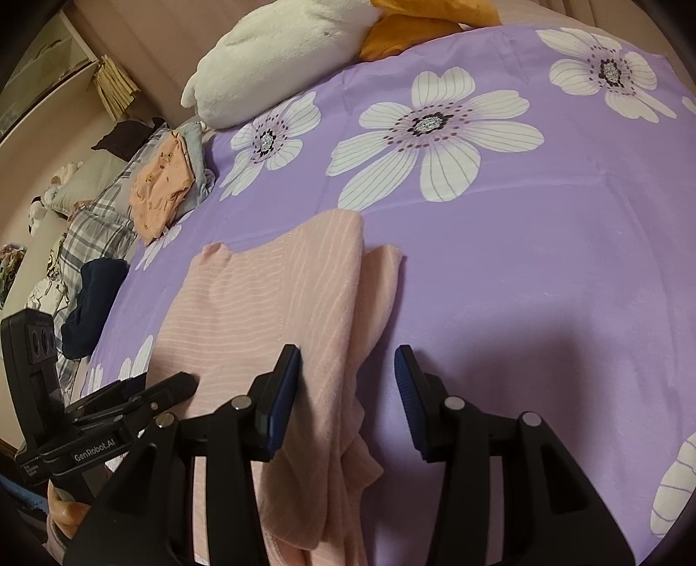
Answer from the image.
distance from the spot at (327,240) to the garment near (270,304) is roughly 6 centimetres
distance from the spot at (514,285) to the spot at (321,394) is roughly 11 centimetres
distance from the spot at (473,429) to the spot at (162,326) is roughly 24 centimetres
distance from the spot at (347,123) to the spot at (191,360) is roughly 35 centimetres
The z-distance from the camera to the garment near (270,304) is 17 centimetres.
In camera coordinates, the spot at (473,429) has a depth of 6 centimetres.
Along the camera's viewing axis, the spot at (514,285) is 12 centimetres out.
